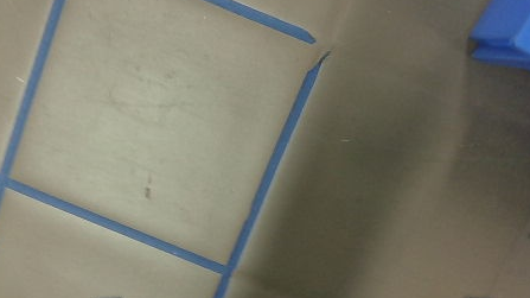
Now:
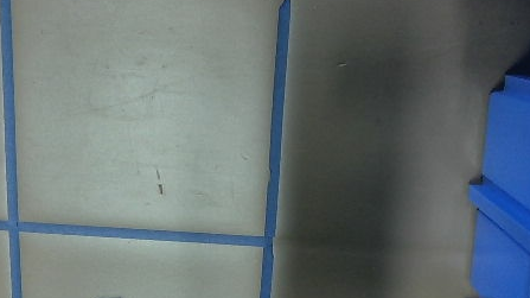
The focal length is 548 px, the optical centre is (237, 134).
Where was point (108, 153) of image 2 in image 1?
[111, 145]
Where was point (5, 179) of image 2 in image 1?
[8, 136]
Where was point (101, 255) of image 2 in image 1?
[72, 233]
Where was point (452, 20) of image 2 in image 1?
[452, 135]
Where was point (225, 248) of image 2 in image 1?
[186, 264]
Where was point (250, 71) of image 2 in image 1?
[263, 118]
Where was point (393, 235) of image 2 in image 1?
out of view
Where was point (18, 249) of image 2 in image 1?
out of view
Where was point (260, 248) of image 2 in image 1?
[218, 275]
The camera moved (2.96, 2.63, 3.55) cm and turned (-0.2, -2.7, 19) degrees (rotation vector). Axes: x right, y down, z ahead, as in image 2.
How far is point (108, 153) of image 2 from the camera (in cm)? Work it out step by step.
In image 1: (111, 145)
Lens distortion: small
Corrected for the turn = (111, 145) rotated by (0.2, 2.7, -19) degrees = (147, 179)
Shift in x = 147 - 108 = 39 px
Pixels from centre = 147 - 237 = -90 px
Depth = (focal length · move right - pixels from centre · move ahead) / shift = (548 · 2.96 - (-90) · 3.55) / 39 = (1622.08 - (-319.5)) / 39 = 1941.58 / 39 = 49.8 cm
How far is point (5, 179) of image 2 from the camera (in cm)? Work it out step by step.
In image 1: (8, 136)
Lens distortion: small
Corrected for the turn = (8, 136) rotated by (0.2, 2.7, -19) degrees = (50, 203)
Shift in x = 50 - 5 = 45 px
Pixels from centre = 50 - 237 = -187 px
Depth = (focal length · move right - pixels from centre · move ahead) / shift = (548 · 2.96 - (-187) · 3.55) / 45 = (1622.08 - (-663.85)) / 45 = 2285.93 / 45 = 50.8 cm
